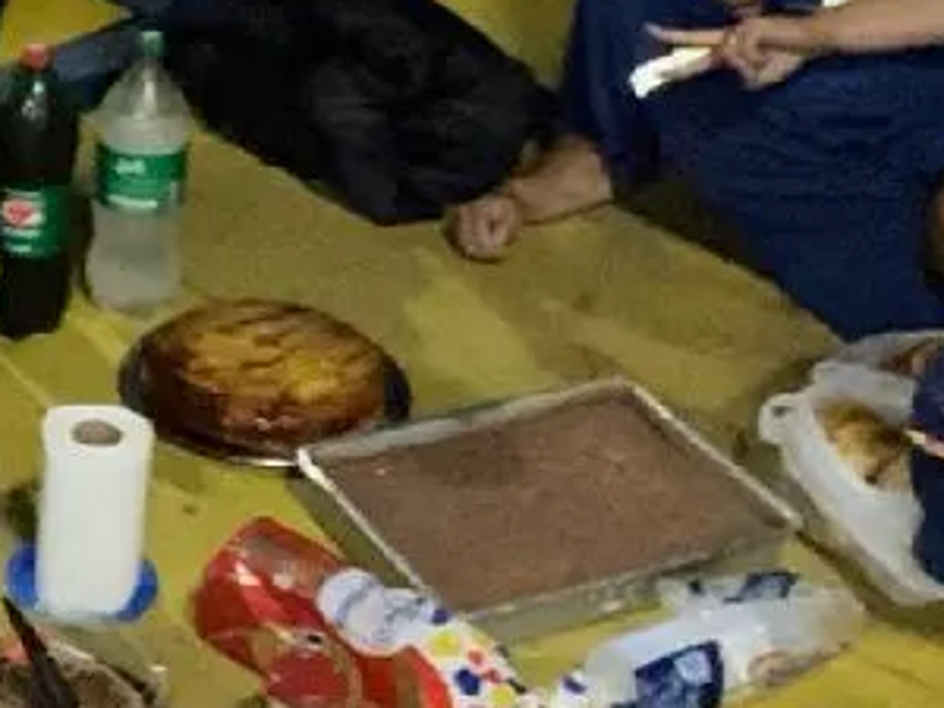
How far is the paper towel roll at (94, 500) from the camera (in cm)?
193.4
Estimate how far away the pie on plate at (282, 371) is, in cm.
222.9
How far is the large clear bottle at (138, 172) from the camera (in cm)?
237.3
